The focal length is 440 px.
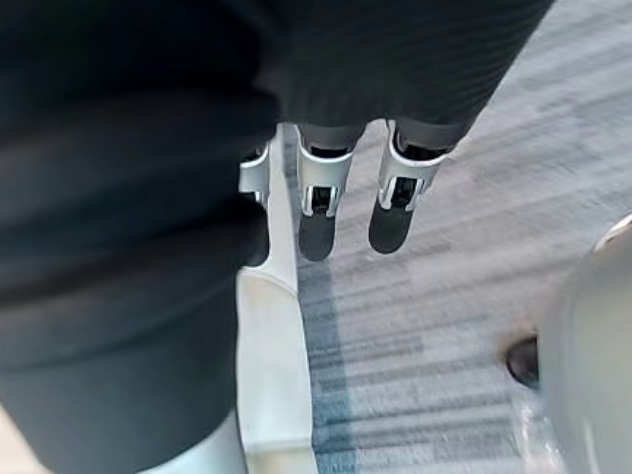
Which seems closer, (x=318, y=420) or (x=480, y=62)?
(x=480, y=62)

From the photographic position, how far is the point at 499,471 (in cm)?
50.4

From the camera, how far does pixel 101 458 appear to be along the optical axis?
2.21 inches

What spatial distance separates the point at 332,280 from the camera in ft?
2.105

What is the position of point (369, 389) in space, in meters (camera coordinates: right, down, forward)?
(0.073, 0.206, 0.578)

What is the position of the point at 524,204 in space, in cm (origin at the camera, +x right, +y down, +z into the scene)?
(26.2, -3.9, 58.6)

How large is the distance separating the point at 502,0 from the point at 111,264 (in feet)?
0.219

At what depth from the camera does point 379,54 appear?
0.081 meters

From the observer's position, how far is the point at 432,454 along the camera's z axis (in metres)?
0.531

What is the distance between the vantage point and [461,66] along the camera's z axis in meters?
0.087

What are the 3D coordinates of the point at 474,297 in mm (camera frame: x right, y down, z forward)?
(201, 79, 570)

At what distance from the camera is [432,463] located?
528 mm

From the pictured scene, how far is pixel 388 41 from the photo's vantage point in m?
0.078

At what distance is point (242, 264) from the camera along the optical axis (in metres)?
0.065

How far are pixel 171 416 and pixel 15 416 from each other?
0.069 ft

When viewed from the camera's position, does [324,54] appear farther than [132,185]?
Yes

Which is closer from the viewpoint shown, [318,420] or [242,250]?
[242,250]

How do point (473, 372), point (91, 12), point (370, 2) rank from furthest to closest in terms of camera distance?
point (473, 372) → point (370, 2) → point (91, 12)

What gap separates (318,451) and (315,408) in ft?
0.186

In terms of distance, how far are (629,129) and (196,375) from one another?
0.656 meters

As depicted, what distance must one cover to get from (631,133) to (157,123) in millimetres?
655

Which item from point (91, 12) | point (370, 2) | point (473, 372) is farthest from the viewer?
point (473, 372)
